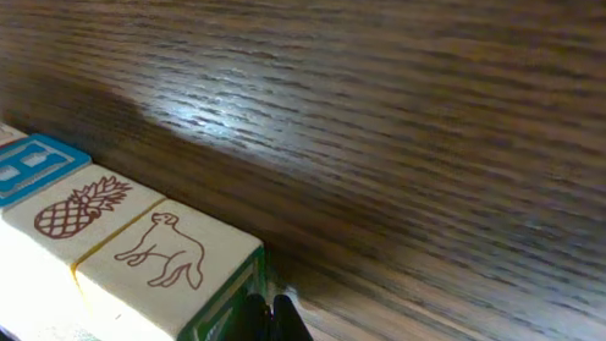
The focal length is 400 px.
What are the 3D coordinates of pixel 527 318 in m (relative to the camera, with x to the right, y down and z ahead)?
(0.036, 0.024, 0.067)

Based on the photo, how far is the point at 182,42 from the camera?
0.074 m

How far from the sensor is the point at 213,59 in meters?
0.073

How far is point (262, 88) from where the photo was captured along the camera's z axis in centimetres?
7.1

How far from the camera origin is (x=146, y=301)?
7.4cm

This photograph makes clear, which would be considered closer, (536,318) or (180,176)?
(536,318)

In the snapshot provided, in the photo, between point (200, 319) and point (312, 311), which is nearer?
point (200, 319)

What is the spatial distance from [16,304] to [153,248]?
303mm

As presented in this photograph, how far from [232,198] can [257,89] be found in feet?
0.096

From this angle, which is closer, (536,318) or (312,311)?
(536,318)

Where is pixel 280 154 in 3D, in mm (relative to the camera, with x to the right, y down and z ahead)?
(-4, -3, 76)

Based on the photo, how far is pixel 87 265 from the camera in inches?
3.13

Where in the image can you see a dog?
[171,254]

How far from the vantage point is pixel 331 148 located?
0.069 metres

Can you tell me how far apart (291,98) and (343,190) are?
1.9cm

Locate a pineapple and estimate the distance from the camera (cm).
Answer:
(78, 209), 9.4 cm

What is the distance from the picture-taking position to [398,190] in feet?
0.220

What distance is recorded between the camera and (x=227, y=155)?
0.084 metres

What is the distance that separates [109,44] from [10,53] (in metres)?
0.050
